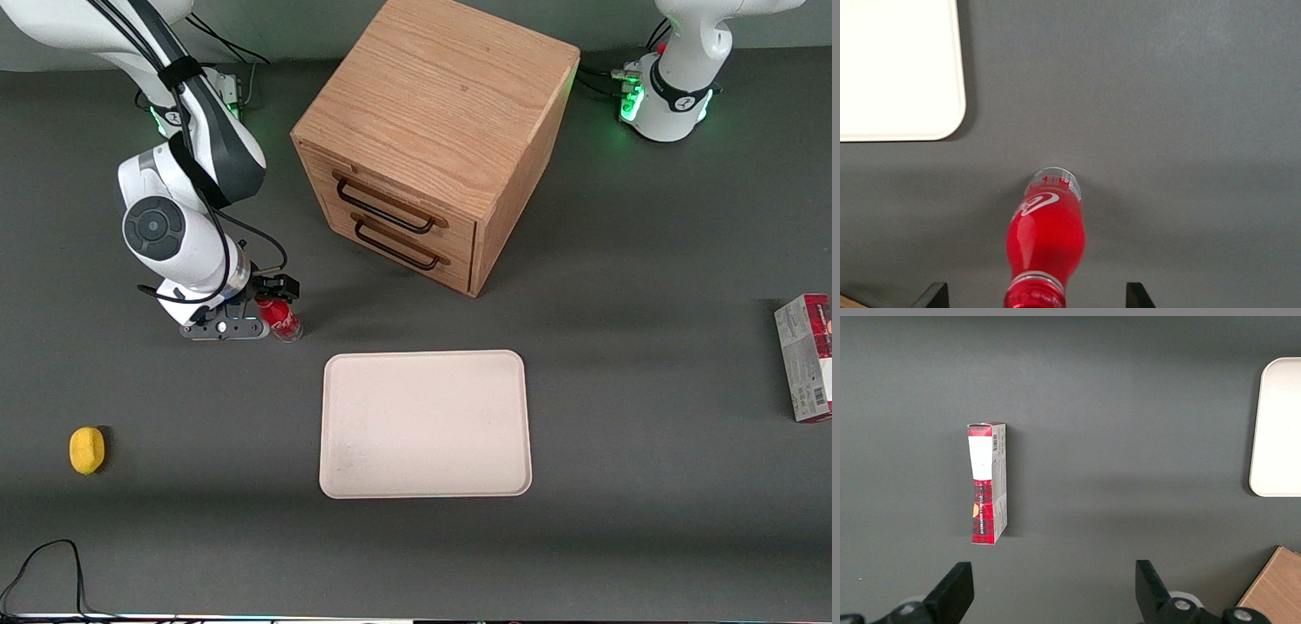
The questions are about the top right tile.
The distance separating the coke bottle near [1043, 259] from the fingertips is 1.7 centimetres.
